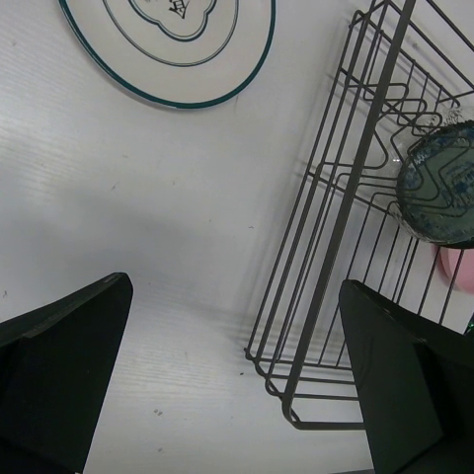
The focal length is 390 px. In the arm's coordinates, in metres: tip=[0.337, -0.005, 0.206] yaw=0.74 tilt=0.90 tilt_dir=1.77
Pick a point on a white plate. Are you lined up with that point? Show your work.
White plate: at (186, 54)
Spot straight below the gripper: (111, 231)
Gap right in the picture ≈ 0.062 m
Gap up in the picture ≈ 0.142 m
Picture right, in the arm's axes = (cos(yaw), sin(yaw)) = (cos(0.74), sin(0.74)) = (0.738, 0.674)
Picture up, in the arm's axes = (-sin(yaw), cos(yaw)) = (-0.674, 0.738)
Move = gap right × picture right + gap up × picture up = 0.062 × (0.738, 0.674) + 0.142 × (-0.674, 0.738) = (-0.050, 0.147) m
Goal = tip + move = (0.337, -0.005) + (-0.050, 0.147) = (0.287, 0.142) m
Distance to move = √((-0.050)² + 0.147²) = 0.155 m
Lined up (within 0.02 m)? 0.155 ≥ 0.02, so no
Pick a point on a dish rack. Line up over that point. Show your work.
Dish rack: at (410, 63)
Spot straight below the gripper: (111, 231)
Gap right in the picture ≈ 0.353 m
Gap up in the picture ≈ 0.183 m
Picture right, in the arm's axes = (cos(yaw), sin(yaw)) = (cos(0.74), sin(0.74)) = (0.738, 0.674)
Picture up, in the arm's axes = (-sin(yaw), cos(yaw)) = (-0.674, 0.738)
Move = gap right × picture right + gap up × picture up = 0.353 × (0.738, 0.674) + 0.183 × (-0.674, 0.738) = (0.137, 0.373) m
Goal = tip + move = (0.337, -0.005) + (0.137, 0.373) = (0.474, 0.368) m
Distance to move = √(0.137² + 0.373²) = 0.397 m
Already lined up (within 0.02 m)? 0.397 ≥ 0.02, so no
